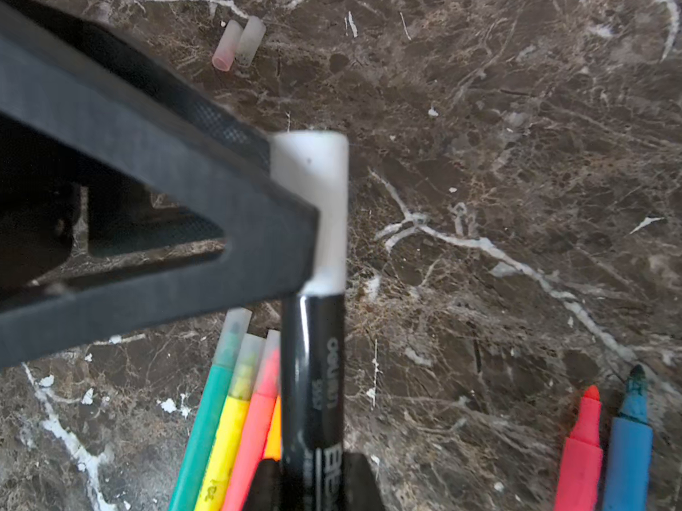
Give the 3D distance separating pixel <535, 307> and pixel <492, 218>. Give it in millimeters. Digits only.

54

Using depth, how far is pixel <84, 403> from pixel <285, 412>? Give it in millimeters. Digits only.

246

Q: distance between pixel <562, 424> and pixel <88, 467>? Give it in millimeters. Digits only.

280

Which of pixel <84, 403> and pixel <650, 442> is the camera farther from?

pixel <84, 403>

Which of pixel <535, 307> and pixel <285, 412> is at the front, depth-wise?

pixel <285, 412>

